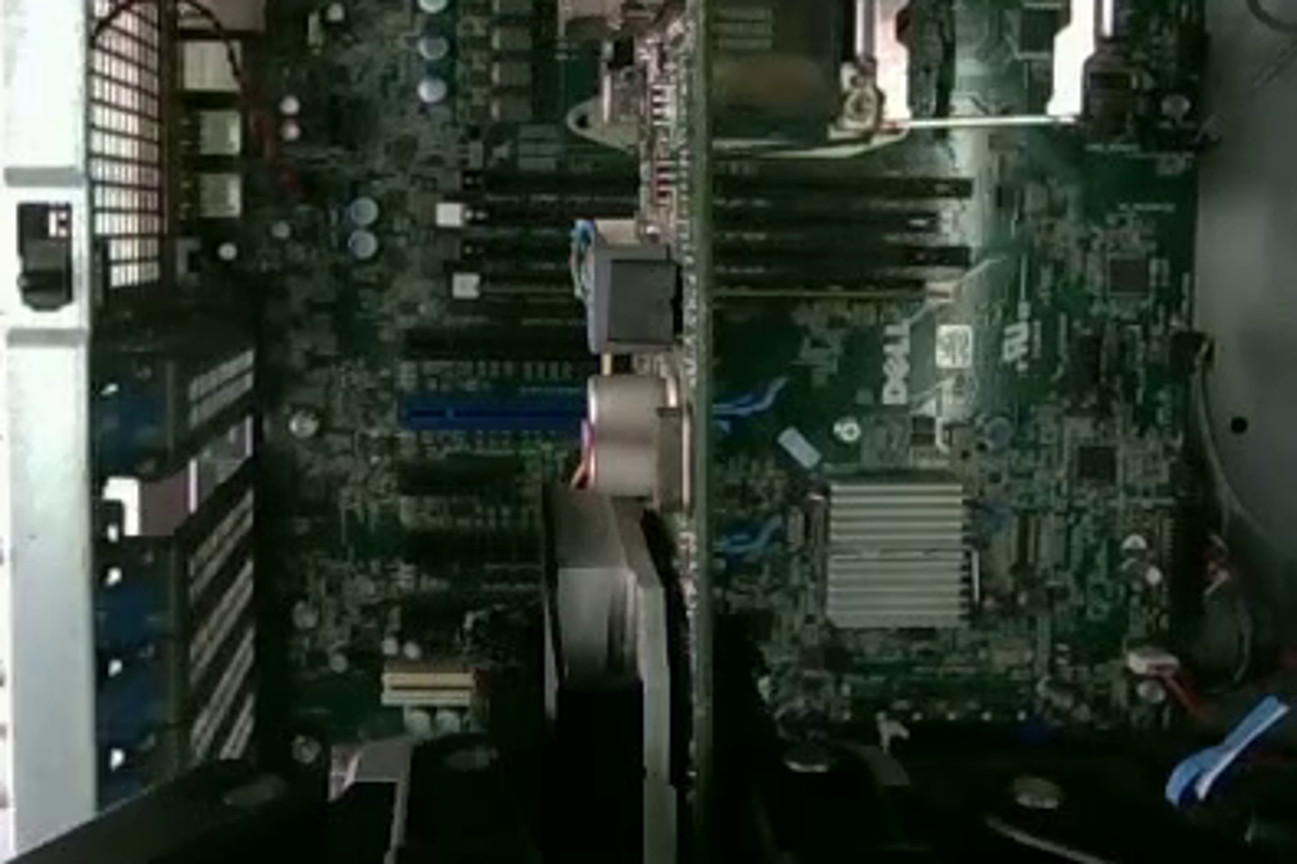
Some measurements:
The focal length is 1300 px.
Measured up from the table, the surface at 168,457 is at 5 inches.
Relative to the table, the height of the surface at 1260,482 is 0 inches.
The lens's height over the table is 16 inches.
